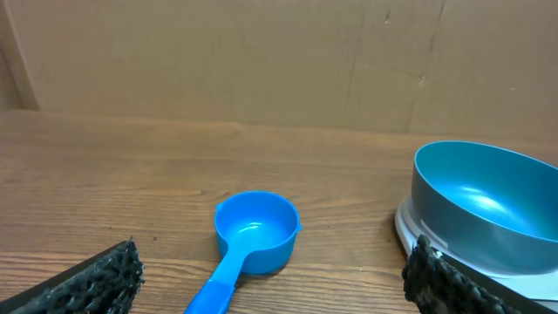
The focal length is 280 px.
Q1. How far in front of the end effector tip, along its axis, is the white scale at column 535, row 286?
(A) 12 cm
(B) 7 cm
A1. A

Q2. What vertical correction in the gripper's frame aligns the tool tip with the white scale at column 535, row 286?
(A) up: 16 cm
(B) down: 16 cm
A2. B

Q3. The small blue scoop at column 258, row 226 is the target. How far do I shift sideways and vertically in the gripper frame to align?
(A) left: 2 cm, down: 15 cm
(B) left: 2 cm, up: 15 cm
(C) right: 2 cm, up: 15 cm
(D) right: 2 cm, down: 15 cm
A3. A

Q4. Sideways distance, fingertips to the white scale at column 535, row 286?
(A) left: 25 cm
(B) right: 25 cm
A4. B

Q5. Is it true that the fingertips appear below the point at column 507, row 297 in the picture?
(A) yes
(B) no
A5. B

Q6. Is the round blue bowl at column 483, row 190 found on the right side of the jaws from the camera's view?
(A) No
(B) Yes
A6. B

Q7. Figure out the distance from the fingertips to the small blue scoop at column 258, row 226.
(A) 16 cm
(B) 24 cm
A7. B

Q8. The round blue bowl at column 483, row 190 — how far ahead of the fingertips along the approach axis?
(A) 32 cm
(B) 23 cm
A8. B

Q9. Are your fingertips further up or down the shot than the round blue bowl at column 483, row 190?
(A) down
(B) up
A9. A

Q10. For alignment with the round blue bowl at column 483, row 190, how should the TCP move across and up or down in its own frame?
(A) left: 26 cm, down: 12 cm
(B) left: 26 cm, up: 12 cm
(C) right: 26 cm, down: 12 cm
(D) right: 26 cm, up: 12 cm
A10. C

